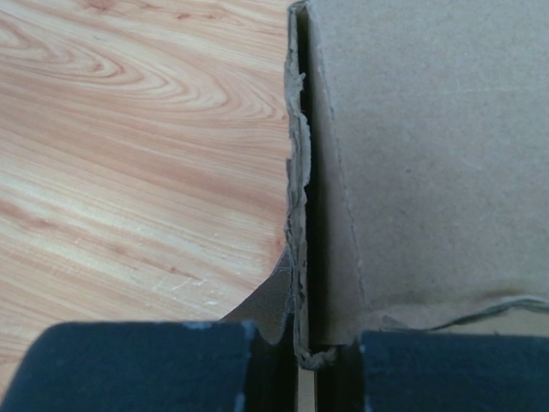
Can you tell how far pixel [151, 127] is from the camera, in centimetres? 27.2
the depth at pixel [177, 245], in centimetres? 24.1
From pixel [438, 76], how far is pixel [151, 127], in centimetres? 21.0
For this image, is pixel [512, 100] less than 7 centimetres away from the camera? no
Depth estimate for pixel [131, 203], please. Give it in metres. 0.253
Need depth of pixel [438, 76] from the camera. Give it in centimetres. 11.6
